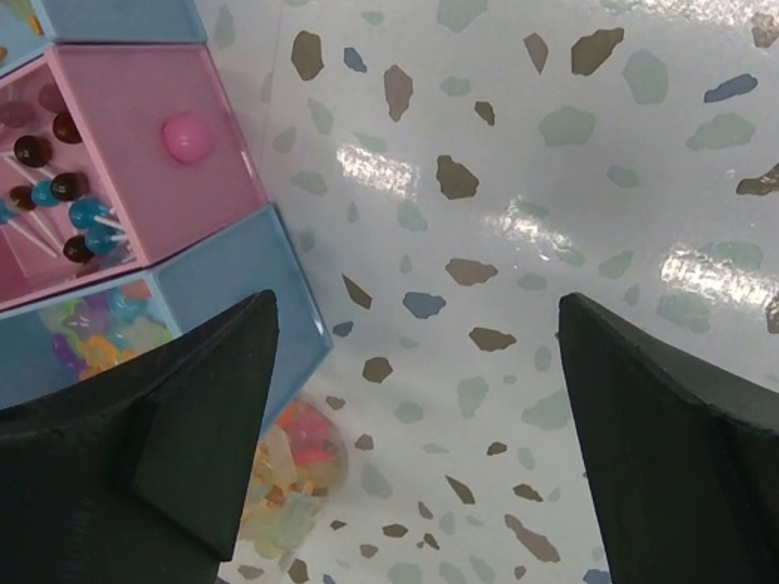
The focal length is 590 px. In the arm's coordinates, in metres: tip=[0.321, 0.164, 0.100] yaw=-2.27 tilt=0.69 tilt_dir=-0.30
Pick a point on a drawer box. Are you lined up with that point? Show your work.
Drawer box: pixel (163, 160)
Going straight down, the gripper lands at: (489, 227)
Error right in the picture ≈ -0.109 m
Error up in the picture ≈ 0.029 m
Picture right, in the arm's axes = (cos(yaw), sin(yaw)) = (cos(-2.27), sin(-2.27)) = (-0.644, -0.765)
Picture up, in the arm's axes = (-sin(yaw), cos(yaw)) = (0.765, -0.644)
Move = error right × picture right + error up × picture up = -0.109 × (-0.644, -0.765) + 0.029 × (0.765, -0.644) = (0.092, 0.065) m
New position = tip + move = (0.321, 0.164) + (0.092, 0.065) = (0.413, 0.229) m
Length of the move = √(0.092² + 0.065²) = 0.113 m
Lined up (within 0.02 m)? 0.113 ≥ 0.02, so no
